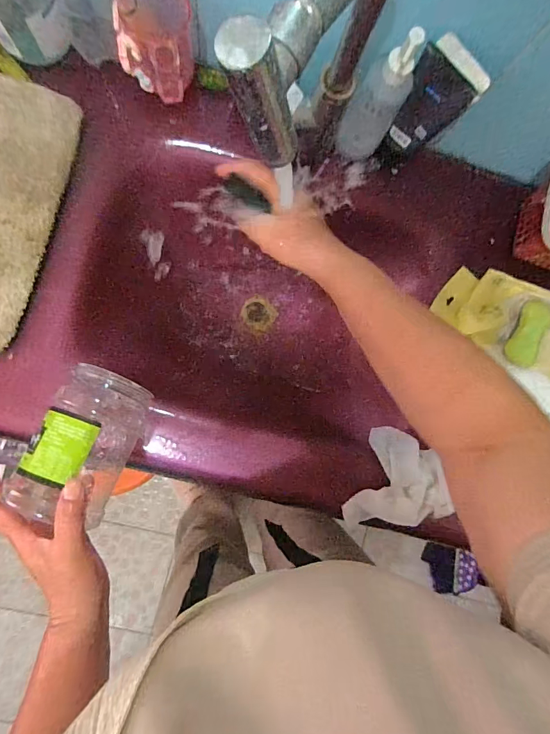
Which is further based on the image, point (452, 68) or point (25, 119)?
point (25, 119)

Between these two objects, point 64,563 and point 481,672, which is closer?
point 481,672

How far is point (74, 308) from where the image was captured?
1.739 ft

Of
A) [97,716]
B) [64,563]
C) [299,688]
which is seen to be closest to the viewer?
[299,688]

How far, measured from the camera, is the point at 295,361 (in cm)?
61.7

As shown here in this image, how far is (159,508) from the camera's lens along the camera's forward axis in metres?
1.25

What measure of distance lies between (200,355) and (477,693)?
19.53 inches

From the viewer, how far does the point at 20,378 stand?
0.51 meters

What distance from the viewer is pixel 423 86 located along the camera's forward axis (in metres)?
0.42

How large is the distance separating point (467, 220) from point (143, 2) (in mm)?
472

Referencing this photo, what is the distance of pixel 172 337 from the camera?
59.1 cm

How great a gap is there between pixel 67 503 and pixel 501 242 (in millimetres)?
615

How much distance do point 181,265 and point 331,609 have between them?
0.49 meters

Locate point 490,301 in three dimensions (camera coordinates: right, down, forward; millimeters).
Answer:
(284, -86, 519)

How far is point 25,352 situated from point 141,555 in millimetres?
942

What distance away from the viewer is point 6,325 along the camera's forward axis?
0.45m

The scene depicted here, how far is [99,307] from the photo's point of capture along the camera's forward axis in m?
0.55

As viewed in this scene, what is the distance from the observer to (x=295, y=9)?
0.662 ft

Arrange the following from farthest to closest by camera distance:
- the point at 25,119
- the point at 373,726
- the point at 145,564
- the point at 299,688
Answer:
the point at 145,564
the point at 25,119
the point at 299,688
the point at 373,726

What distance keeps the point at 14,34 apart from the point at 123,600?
1328 millimetres

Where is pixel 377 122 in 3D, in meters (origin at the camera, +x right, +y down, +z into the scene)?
(0.121, -0.286, 0.461)

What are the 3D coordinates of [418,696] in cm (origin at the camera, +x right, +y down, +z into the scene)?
(6.7, 15.3, 18.3)

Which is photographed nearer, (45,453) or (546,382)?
(45,453)
